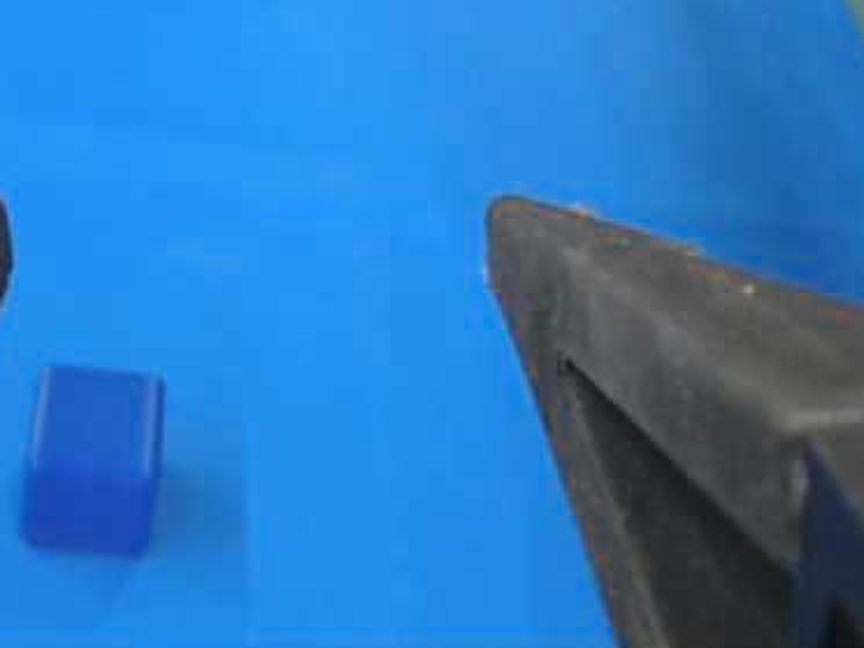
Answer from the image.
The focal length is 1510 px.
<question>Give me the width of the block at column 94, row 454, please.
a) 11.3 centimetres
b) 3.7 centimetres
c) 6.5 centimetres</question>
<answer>b</answer>
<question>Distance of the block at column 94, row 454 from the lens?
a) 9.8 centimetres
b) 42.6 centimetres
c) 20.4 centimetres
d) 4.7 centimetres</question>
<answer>b</answer>
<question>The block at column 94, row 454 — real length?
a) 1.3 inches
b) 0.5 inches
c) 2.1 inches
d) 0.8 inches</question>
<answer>c</answer>
